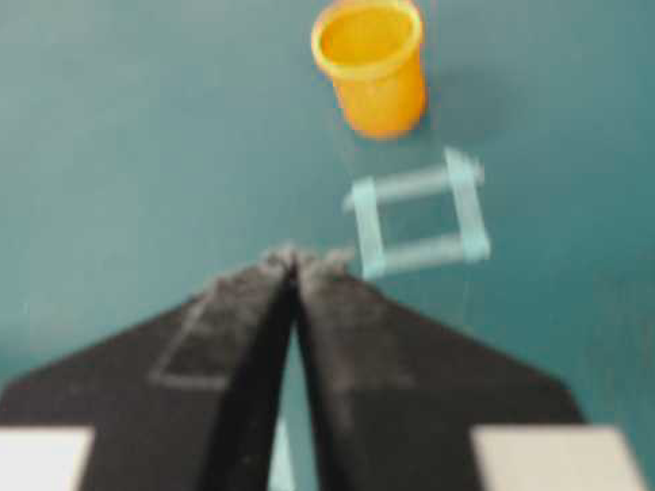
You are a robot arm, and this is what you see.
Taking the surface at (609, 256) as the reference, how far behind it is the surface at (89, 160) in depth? ~10.7 cm
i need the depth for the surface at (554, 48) ~49.4 cm
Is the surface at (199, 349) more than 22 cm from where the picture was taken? Nope
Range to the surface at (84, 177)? ~51.9 cm
